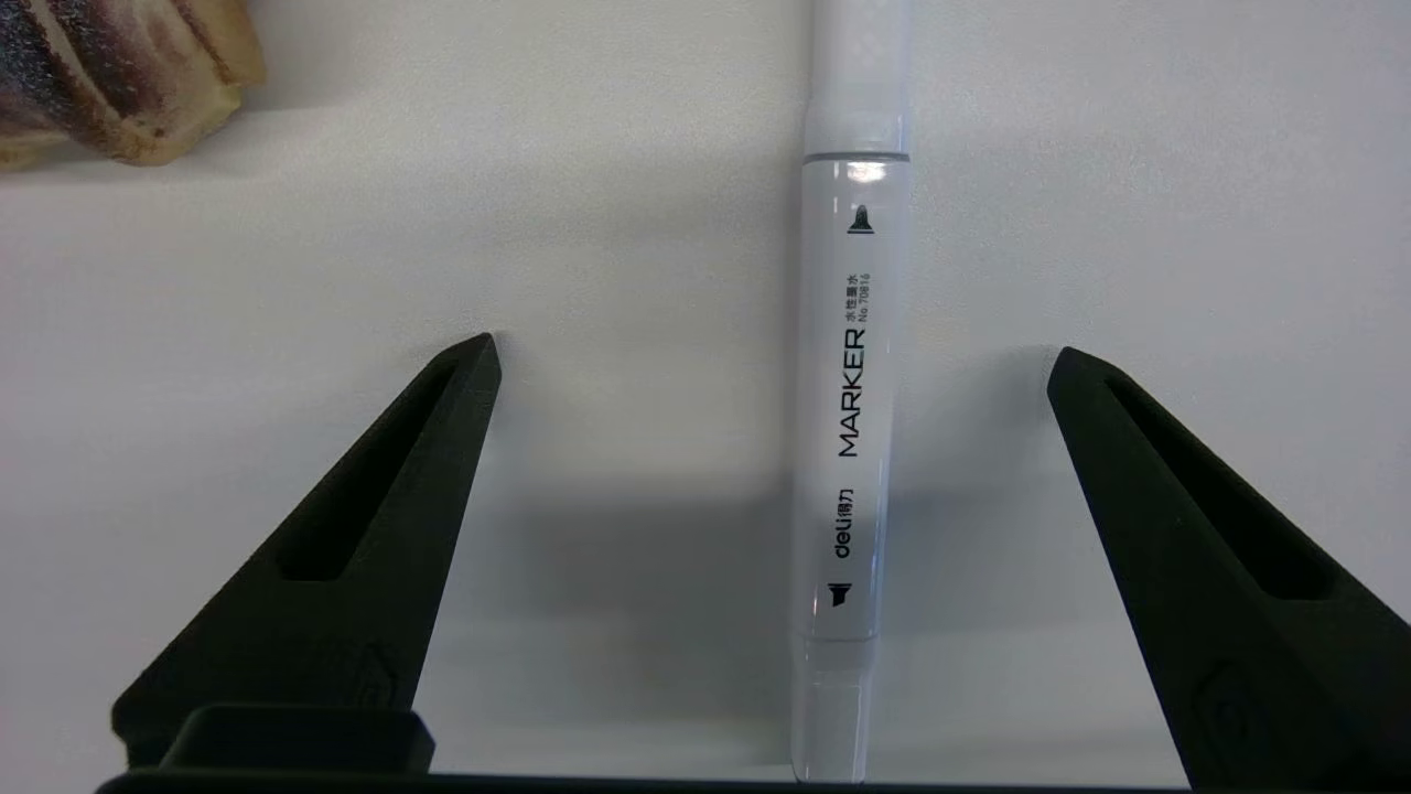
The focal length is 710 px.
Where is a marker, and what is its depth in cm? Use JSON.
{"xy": [847, 441], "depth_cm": 11.4}
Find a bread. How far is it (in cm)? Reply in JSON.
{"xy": [115, 82], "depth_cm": 9.3}
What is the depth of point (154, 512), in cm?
12.9
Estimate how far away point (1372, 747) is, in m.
0.06
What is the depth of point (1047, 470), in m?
0.13
